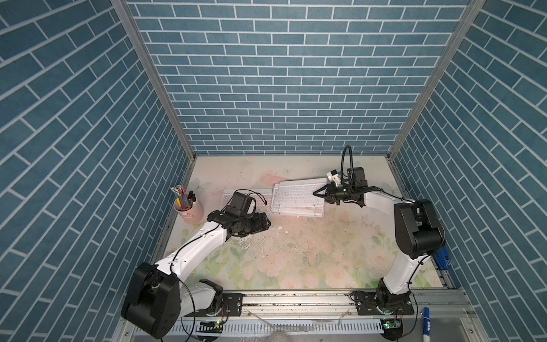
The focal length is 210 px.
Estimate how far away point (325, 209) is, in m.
1.009
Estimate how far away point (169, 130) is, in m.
1.054
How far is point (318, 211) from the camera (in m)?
0.975
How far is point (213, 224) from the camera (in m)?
0.570
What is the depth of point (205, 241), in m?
0.518
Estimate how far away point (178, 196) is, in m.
0.860
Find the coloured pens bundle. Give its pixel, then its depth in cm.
(185, 202), 88.9 cm
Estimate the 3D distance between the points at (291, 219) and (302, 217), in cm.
5.6
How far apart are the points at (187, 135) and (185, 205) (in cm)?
45.5
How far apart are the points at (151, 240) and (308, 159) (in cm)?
86.0
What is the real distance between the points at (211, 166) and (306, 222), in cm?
61.7
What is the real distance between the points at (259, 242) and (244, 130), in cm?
59.2
